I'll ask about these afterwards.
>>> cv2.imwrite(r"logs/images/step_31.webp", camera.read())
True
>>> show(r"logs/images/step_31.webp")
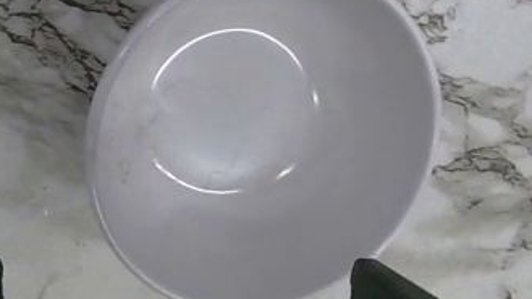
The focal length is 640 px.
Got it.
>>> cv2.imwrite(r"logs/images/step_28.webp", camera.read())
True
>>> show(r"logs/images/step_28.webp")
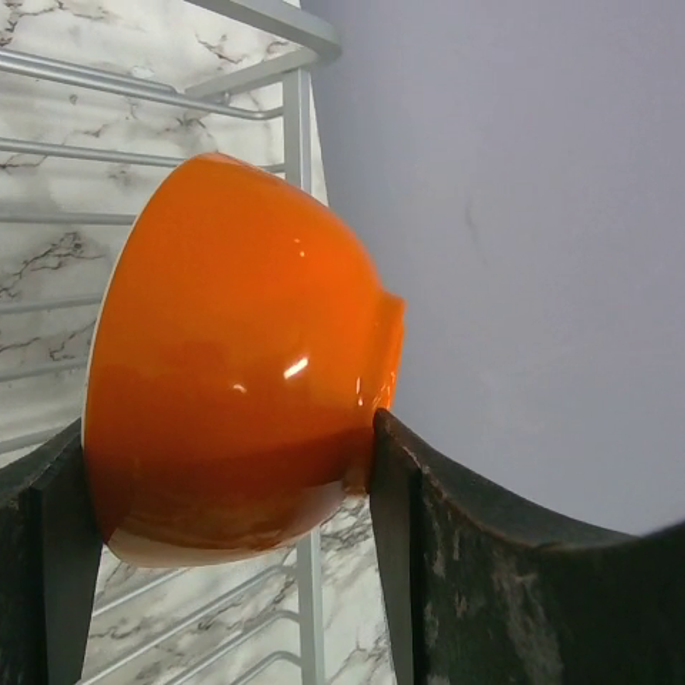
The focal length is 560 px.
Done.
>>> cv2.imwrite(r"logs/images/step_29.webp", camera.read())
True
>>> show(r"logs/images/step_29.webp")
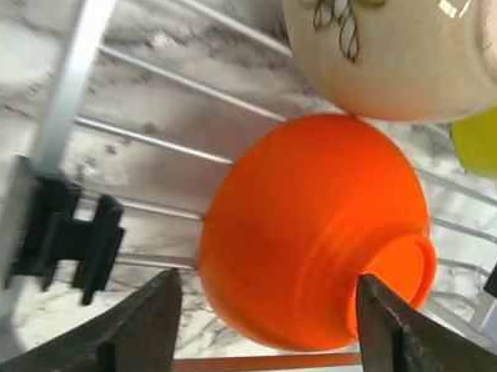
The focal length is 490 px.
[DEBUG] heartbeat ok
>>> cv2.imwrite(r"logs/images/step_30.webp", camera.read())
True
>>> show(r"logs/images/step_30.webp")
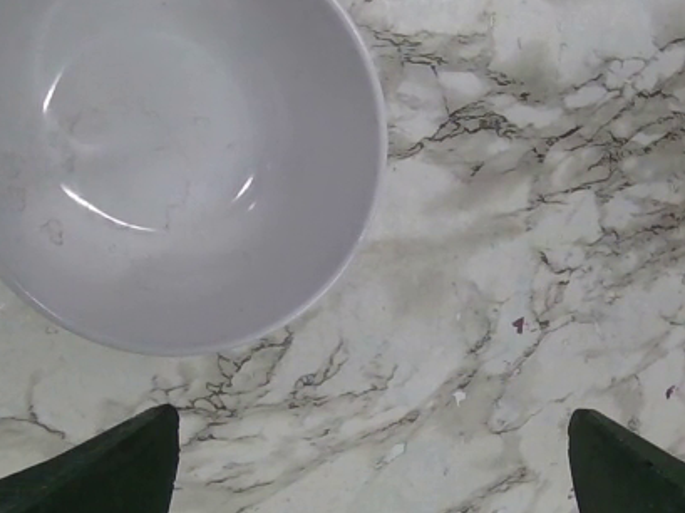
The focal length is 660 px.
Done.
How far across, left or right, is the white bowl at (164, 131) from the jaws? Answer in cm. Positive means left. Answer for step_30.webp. 6.8
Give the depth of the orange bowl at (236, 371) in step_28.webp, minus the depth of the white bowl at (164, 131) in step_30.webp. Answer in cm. -9.5
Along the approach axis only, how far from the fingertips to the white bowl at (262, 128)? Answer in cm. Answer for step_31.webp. 8.8
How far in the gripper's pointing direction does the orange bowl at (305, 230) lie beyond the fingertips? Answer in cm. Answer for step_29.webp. 2.5
